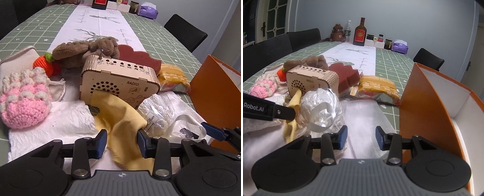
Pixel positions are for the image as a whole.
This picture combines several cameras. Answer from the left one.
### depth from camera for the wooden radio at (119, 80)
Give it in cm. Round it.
19 cm.

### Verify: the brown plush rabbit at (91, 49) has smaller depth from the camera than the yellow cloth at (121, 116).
Nope.

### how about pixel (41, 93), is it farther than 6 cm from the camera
Yep.

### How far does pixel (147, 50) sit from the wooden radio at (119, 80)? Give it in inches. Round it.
12 in.

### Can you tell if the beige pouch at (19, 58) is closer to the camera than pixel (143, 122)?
Nope.

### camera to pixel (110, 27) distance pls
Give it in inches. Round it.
20 in.

